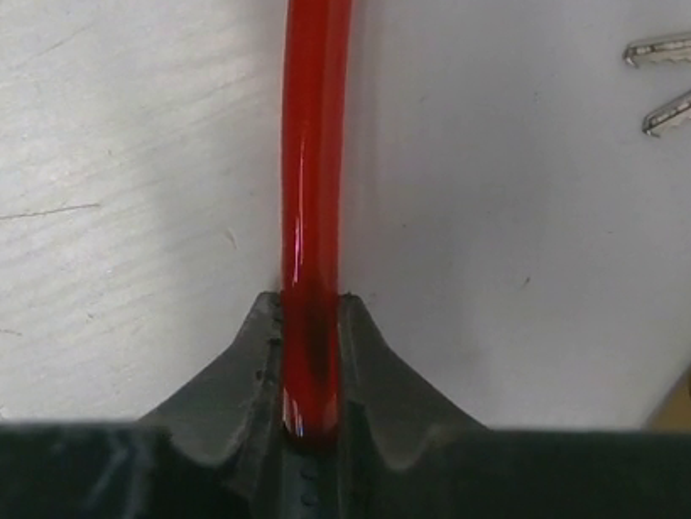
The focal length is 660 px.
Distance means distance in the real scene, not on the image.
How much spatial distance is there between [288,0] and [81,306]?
8.3 cm

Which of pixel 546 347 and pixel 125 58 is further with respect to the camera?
pixel 546 347

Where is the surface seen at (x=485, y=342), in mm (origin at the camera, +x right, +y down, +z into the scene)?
(33, 20, 159)

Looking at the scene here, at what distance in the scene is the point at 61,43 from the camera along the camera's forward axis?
134mm

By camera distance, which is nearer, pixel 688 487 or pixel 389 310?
pixel 688 487

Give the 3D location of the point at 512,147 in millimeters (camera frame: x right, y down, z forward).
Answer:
(37, -25, 146)

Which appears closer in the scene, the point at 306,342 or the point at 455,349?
the point at 306,342

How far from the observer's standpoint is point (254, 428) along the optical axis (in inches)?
3.22

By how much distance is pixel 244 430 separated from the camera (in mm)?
76

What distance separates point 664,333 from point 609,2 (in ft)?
0.258

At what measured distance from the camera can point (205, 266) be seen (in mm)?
150

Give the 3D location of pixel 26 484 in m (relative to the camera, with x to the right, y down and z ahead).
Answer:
(-0.016, 0.011, 0.032)

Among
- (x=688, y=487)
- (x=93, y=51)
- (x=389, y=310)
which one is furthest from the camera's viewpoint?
(x=389, y=310)

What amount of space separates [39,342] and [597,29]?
0.472 feet

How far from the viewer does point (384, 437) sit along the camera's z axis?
0.232 feet

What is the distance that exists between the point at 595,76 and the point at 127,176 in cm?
10.4

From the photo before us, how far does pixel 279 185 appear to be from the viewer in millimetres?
145

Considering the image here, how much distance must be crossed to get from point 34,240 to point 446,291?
0.312ft

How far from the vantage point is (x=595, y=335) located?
161 millimetres

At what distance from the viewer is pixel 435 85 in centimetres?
14.1

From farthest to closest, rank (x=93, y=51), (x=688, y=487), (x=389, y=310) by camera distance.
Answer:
(x=389, y=310)
(x=93, y=51)
(x=688, y=487)

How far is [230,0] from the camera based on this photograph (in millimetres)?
133

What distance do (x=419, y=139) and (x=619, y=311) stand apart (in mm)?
64
